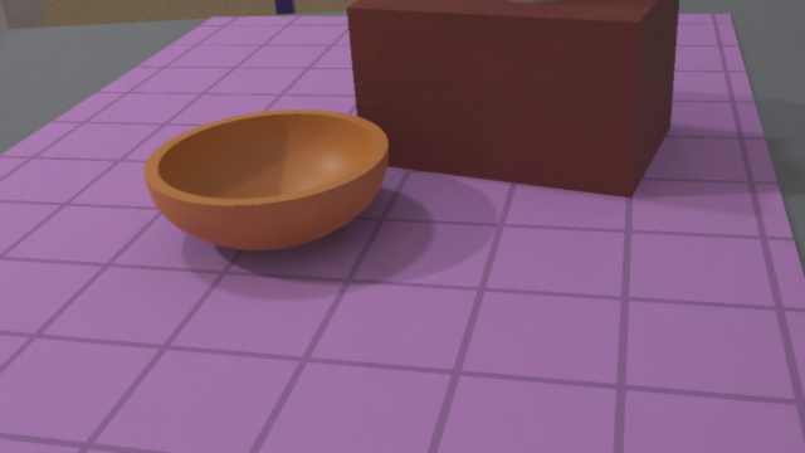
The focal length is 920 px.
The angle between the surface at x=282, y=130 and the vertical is 11°.
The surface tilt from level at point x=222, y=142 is 78°.
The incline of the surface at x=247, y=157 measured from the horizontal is 55°.
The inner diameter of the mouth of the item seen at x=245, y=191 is 2.9 inches.
